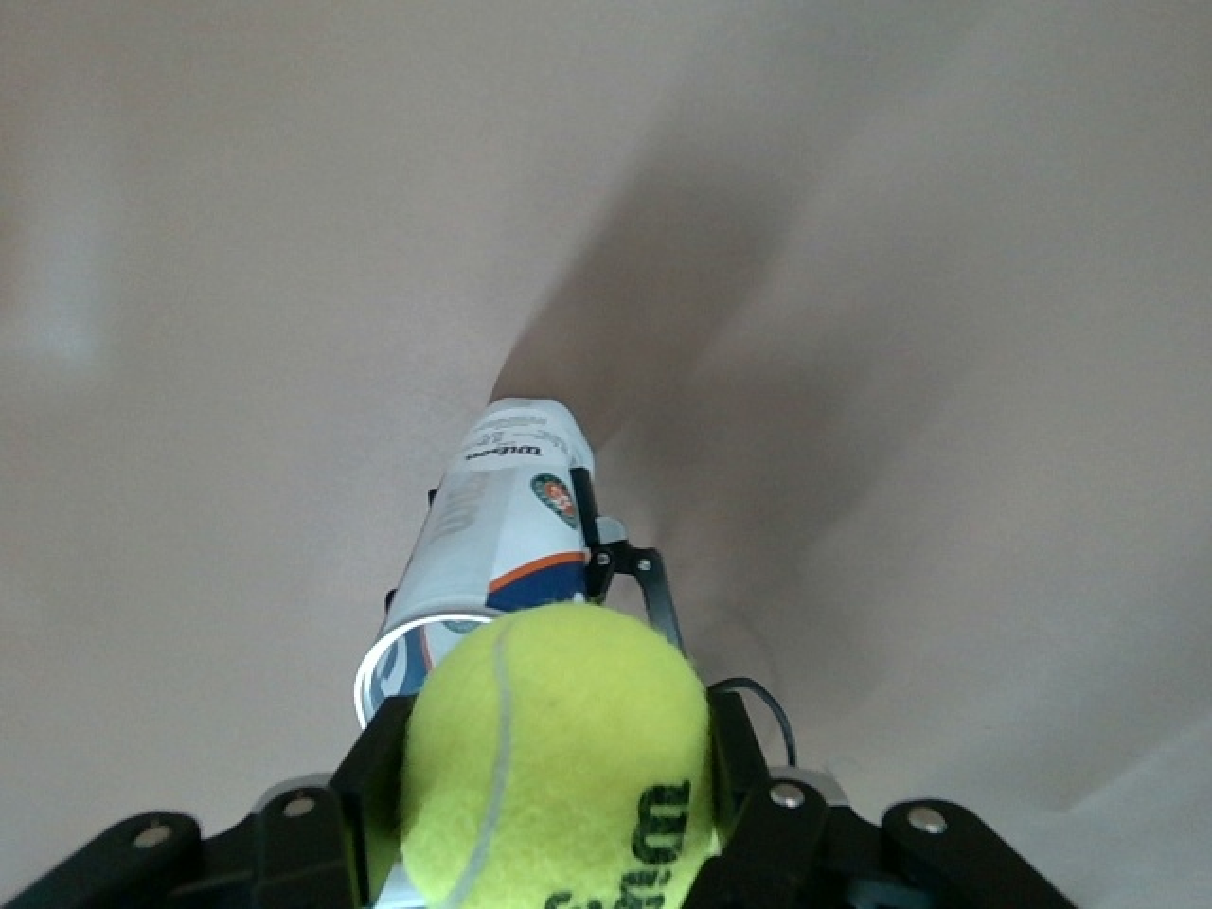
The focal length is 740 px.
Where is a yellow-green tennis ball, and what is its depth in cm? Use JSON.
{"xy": [557, 752], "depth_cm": 11.7}
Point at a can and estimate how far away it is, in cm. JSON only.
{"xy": [499, 550], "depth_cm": 26.4}
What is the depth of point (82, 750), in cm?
62.3
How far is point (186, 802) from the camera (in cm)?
65.3
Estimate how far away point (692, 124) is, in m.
0.34
